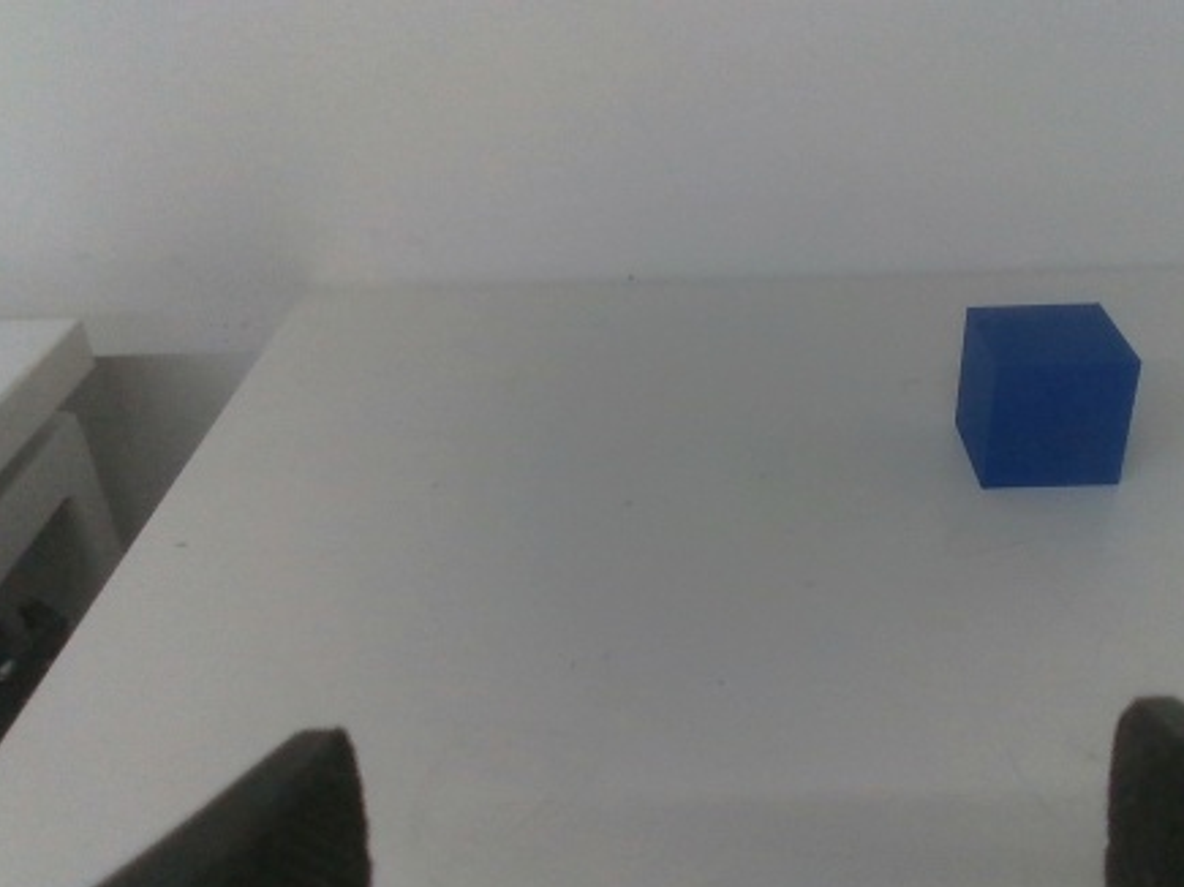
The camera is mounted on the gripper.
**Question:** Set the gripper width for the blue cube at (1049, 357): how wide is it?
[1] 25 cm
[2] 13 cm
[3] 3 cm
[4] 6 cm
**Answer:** [4] 6 cm

